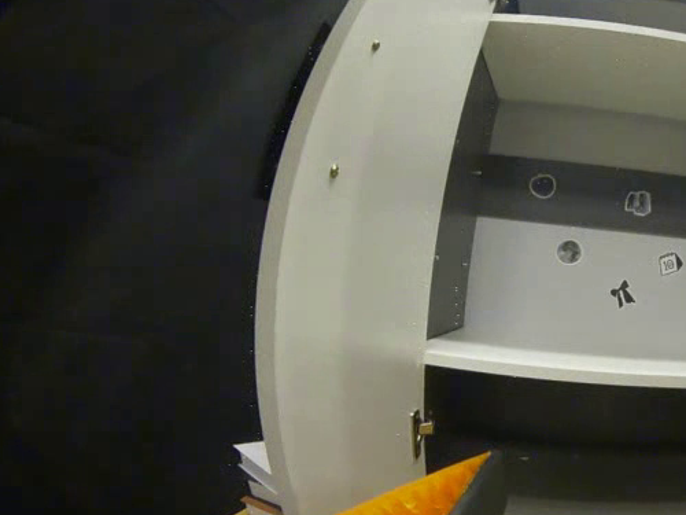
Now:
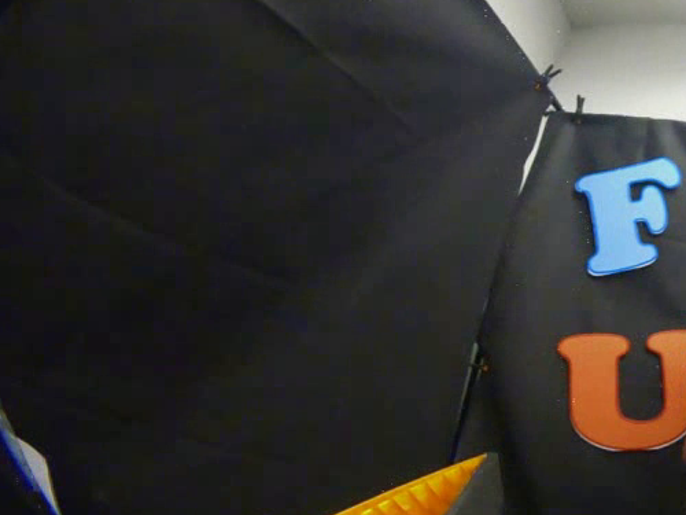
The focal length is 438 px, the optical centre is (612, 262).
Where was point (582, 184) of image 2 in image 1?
hidden
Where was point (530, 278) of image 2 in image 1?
hidden
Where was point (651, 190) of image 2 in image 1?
hidden
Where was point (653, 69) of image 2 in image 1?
out of view
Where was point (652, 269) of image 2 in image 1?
hidden
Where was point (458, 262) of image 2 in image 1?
[277, 132]
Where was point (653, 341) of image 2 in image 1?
hidden
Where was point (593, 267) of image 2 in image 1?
hidden
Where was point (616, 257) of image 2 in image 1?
hidden
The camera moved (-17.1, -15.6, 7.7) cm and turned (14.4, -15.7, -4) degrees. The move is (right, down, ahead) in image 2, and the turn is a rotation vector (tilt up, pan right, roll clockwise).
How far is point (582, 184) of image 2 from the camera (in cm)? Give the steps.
Same point in image 1: hidden, so can't triangulate
Estimated depth: about 99.7 cm
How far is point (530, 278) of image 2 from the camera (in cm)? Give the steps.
Same point in image 1: hidden, so can't triangulate
Estimated depth: about 92.2 cm
